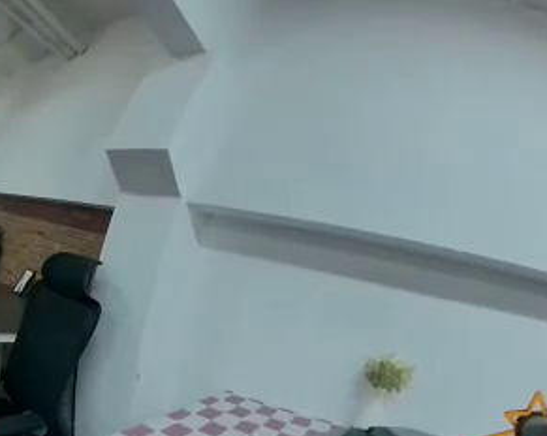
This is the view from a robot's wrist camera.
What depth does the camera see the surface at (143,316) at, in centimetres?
about 112.5 centimetres
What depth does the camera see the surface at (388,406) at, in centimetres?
about 82.3 centimetres
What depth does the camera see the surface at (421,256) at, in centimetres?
about 98.4 centimetres
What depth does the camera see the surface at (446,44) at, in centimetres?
about 114.1 centimetres
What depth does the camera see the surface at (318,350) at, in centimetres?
about 100.0 centimetres
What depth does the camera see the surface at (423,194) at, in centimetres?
about 91.2 centimetres
